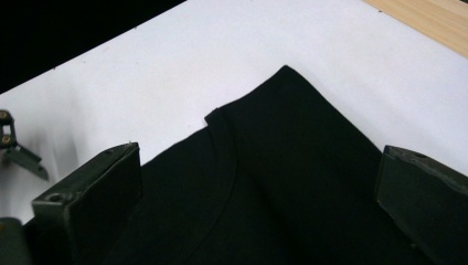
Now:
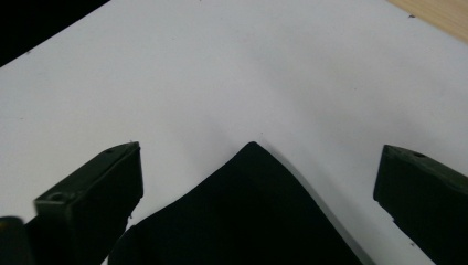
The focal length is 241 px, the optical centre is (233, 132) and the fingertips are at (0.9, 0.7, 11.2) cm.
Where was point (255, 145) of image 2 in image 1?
[287, 68]
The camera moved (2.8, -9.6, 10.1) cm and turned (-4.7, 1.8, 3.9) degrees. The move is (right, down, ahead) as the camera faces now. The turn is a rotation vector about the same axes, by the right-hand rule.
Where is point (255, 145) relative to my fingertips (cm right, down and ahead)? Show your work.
In image 1: (287, 68)
Lens distortion: small
Without the rotation = (287, 68) rotated by (4.7, -1.8, -3.9) degrees = (275, 43)
Shift in y = 43 − 145 = -102 px
Pixels from centre = 43 − 132 = -89 px
Depth = (focal length × move down − pixels from centre × move ahead) ÷ shift = (241 × (-9.6) − (-89) × 10.1) ÷ (-102) = (-2313.6 − (-898.9)) ÷ (-102) = -1414.7 ÷ (-102) = 13.9 cm
Right of the camera = (x − centre x) × depth ÷ focal length = (255 − 233) × 13.9 ÷ 241 = 1.3 cm
Down from the camera = (y − centre y) × depth ÷ focal length = (145 − 132) × 13.9 ÷ 241 = 0.7 cm
Offset = (right, down, depth) − fingertips = (1.3, 0.7, 13.9) − (0.9, 0.7, 11.2) = (0.4, 0.0, 2.7) cm
Would closing now pinch that exact spot? no
